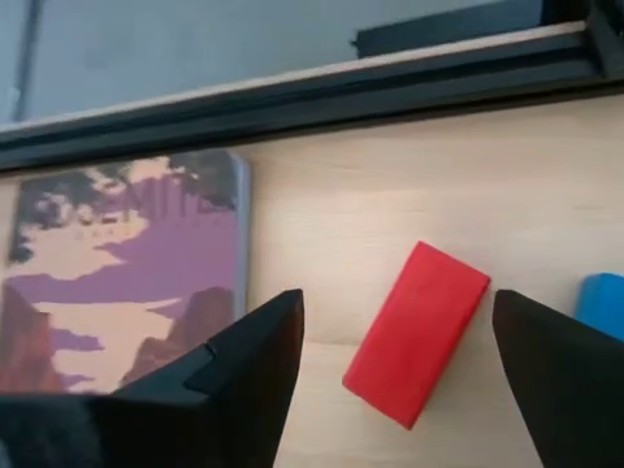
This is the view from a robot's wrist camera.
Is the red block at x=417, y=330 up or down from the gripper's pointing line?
Down

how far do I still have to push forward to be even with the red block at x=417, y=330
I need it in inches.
~1.1 in

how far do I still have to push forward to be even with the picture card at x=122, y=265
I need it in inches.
~3.8 in

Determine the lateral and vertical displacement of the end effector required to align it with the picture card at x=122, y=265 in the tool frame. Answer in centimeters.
Left 13.1 cm, down 3.5 cm

